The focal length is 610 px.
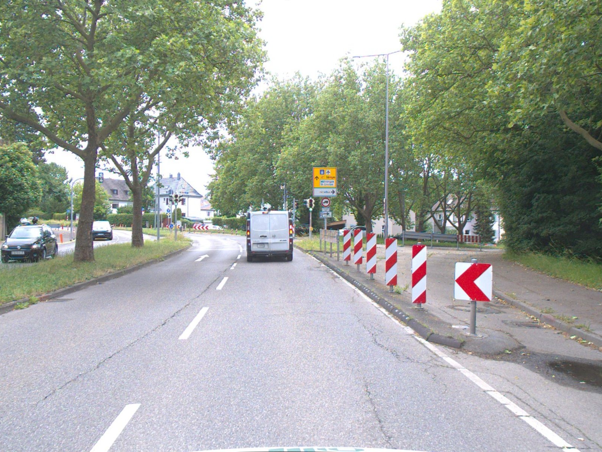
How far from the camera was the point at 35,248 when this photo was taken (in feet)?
86.8

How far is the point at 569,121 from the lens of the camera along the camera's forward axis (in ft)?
73.2

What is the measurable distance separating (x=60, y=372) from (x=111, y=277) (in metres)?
11.5

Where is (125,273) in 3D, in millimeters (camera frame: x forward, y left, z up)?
(18910, 5511, -1419)

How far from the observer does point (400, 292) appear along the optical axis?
44.5 ft

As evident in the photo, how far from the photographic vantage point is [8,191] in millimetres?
49019

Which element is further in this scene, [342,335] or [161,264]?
[161,264]

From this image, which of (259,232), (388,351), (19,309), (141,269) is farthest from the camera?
(259,232)

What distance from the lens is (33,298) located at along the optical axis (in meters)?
11.9

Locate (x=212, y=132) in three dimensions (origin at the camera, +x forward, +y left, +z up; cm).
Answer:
(3633, 533, 534)

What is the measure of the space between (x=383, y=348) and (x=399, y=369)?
108 centimetres

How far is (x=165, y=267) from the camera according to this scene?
72.4ft

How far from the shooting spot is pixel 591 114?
2360 cm

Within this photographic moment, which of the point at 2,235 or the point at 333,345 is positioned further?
the point at 2,235

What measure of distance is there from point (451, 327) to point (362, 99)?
55106mm

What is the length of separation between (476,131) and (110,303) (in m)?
24.2

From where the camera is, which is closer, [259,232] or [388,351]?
[388,351]

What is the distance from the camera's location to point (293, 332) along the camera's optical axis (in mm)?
8733

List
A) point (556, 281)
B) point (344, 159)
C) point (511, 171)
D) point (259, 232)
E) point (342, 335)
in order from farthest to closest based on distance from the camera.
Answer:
1. point (344, 159)
2. point (511, 171)
3. point (259, 232)
4. point (556, 281)
5. point (342, 335)

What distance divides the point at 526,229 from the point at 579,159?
302 cm

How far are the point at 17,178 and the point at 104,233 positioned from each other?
323 inches

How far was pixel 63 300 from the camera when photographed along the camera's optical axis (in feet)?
41.8

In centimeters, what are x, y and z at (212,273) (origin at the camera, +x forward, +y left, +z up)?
(1894, 276, -142)
